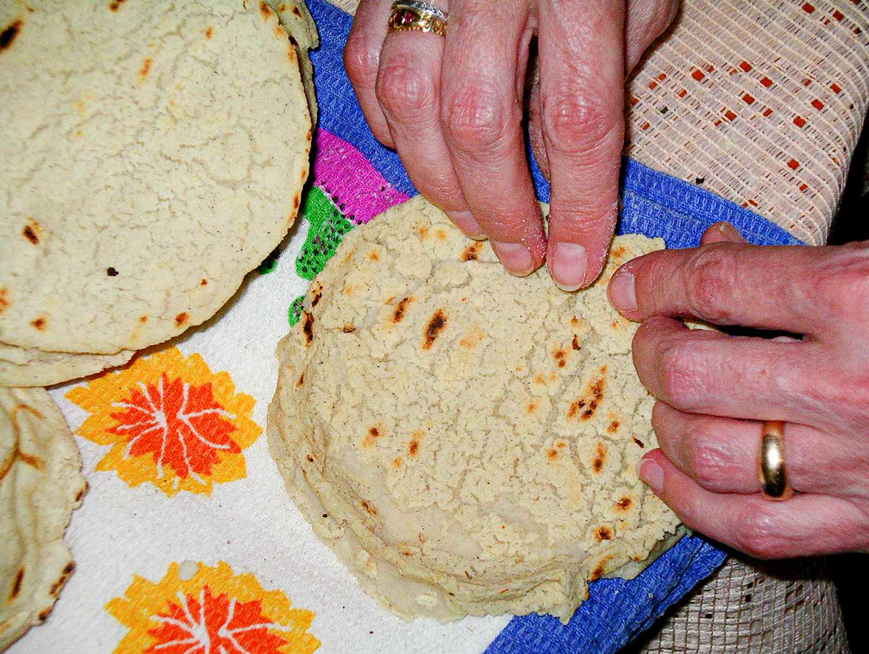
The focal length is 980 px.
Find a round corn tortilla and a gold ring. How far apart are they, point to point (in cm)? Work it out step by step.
Round corn tortilla: pixel (466, 426), depth ~ 26.5 cm
Gold ring: pixel (773, 461), depth ~ 23.1 cm
Gap in the image plane ~ 7.2 cm
Depth gap = 26.5 - 23.1 = 3.4 cm
Straight-line distance = sqrt(gap in the image plane**2 + depth gap**2) = sqrt(7.2**2 + 3.4**2) = 8.0 cm
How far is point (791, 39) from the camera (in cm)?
29.5
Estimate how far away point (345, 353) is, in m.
0.27
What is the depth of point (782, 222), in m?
0.28
